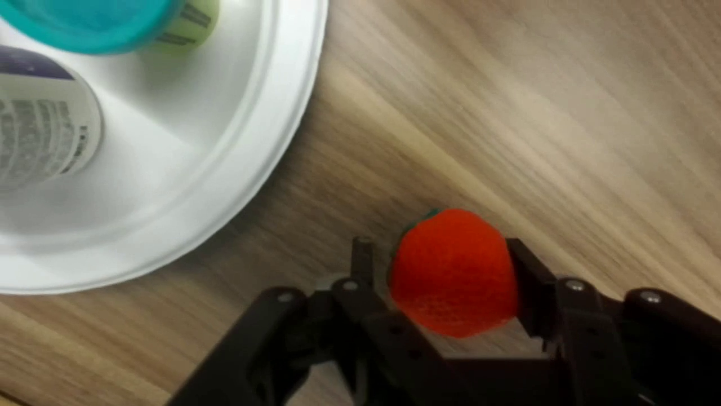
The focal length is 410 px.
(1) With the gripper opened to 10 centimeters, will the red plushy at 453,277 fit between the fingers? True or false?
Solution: true
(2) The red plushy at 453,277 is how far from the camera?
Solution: 13.9 centimeters from the camera.
